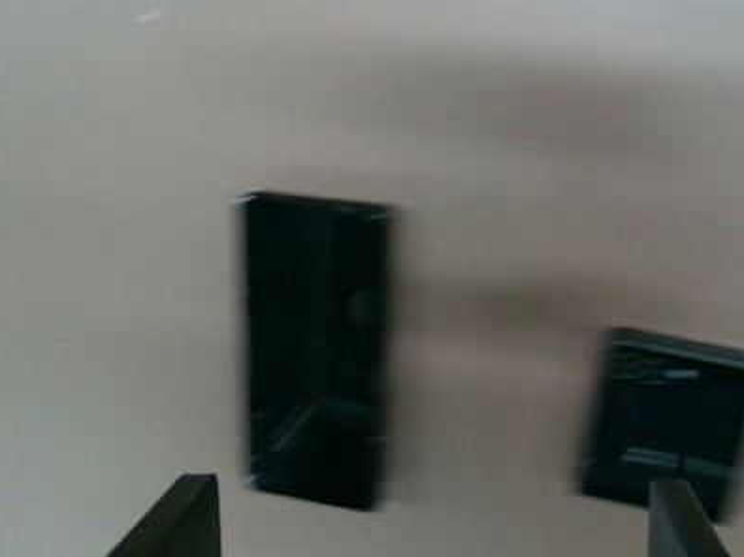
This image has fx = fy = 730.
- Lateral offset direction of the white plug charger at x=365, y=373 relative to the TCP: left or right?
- I don't see a white plug charger.
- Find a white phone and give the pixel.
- No white phone in view, so I can't say.
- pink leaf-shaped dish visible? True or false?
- false
